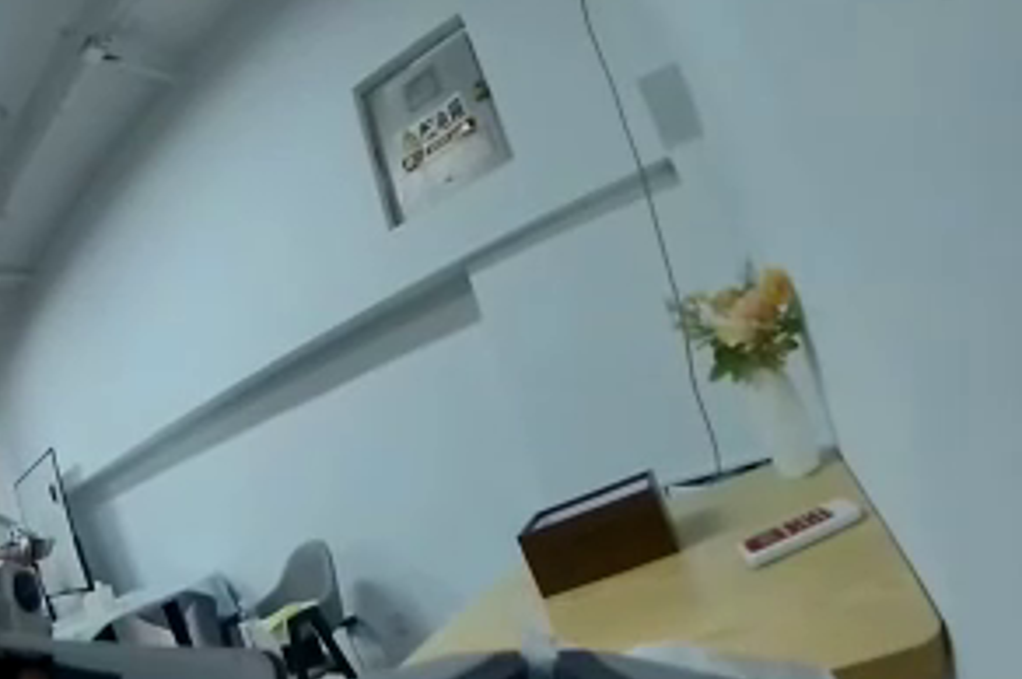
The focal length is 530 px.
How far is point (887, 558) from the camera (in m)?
0.410
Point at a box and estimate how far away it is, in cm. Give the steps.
Location: (607, 533)
Endpoints: (525, 563), (666, 510)
Span in the image = √((666 − 525)² + (563 − 510)²) = 151 px
Real span ≈ 20.5 cm
Distance from the camera = focal length × real span ÷ span in the image = 530 × 20.5 ÷ 151 = 72.0 cm
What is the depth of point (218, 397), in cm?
205.5
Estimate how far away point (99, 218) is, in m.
2.406
